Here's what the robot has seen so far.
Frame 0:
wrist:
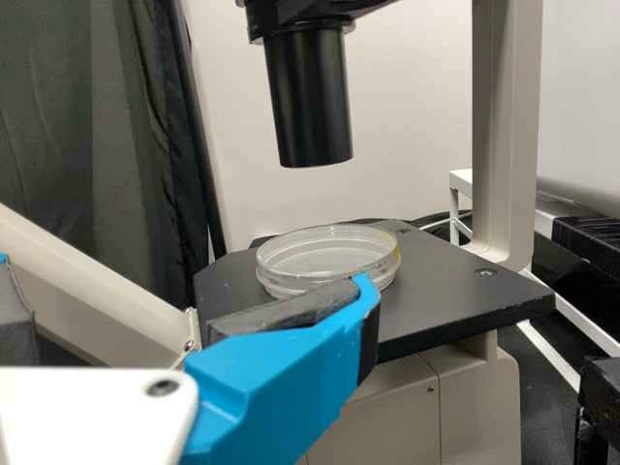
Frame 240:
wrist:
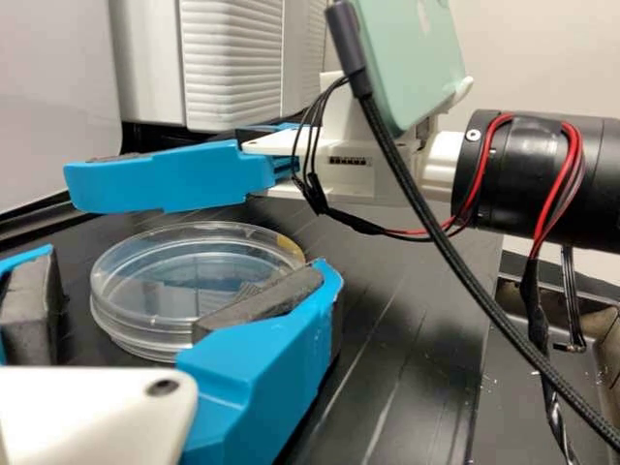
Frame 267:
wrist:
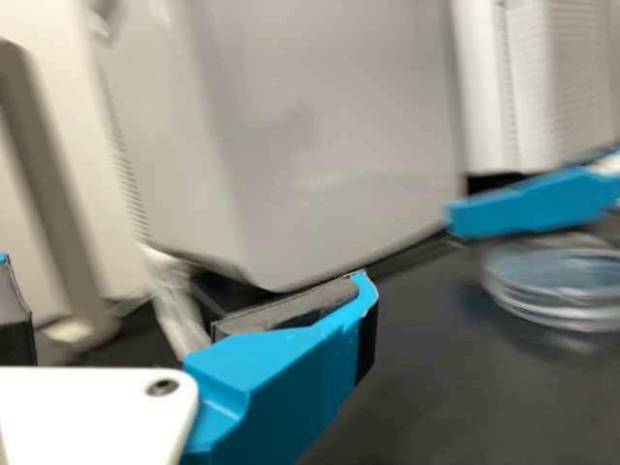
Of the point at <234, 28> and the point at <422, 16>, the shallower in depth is the point at <234, 28>.
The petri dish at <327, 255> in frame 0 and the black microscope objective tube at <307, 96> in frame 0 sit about 9.8 centimetres from each other.
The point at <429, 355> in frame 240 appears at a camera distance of 17.4 centimetres.
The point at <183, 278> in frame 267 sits 45.9 centimetres from the camera.
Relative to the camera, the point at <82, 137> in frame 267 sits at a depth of 48.7 centimetres.
